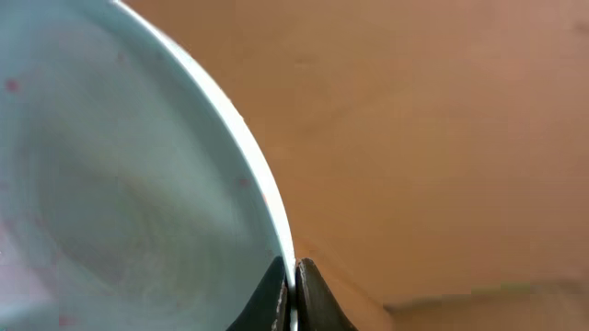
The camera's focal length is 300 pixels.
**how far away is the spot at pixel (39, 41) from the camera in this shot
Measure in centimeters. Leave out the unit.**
11.4

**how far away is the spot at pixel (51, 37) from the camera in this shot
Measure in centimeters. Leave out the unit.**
11.1

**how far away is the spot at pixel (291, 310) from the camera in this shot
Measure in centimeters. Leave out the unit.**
7.2

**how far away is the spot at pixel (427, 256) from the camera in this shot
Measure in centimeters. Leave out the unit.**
67.2

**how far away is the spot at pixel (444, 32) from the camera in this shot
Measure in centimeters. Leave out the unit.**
34.3

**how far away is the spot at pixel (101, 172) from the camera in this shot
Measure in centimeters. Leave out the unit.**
12.5

